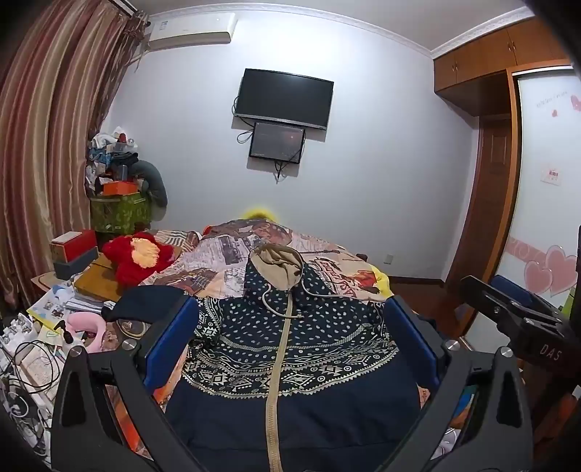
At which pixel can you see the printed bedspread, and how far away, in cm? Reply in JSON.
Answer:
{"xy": [226, 255], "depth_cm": 87.1}

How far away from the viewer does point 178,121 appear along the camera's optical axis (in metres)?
1.576

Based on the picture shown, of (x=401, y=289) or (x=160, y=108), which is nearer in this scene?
(x=160, y=108)

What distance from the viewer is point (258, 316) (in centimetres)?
58.2

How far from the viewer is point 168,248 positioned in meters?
0.804

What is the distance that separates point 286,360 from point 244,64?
2.052 metres

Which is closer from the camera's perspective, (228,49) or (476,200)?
(228,49)

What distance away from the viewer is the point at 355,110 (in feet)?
5.441

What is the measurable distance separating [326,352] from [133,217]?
5.598 ft

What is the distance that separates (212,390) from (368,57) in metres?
2.413

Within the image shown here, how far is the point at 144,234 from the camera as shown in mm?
751

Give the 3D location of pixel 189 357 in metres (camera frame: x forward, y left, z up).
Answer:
(0.390, 0.219, -0.267)

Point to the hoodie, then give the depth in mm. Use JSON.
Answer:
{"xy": [290, 363], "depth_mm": 347}

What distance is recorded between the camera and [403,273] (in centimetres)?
214.6

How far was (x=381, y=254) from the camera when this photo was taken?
2056mm

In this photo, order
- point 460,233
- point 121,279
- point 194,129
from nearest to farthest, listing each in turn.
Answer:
point 121,279 → point 194,129 → point 460,233

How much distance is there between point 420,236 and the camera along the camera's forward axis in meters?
2.034

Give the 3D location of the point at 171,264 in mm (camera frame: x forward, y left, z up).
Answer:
(722, 432, -113)

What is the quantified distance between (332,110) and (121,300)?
188.0 cm
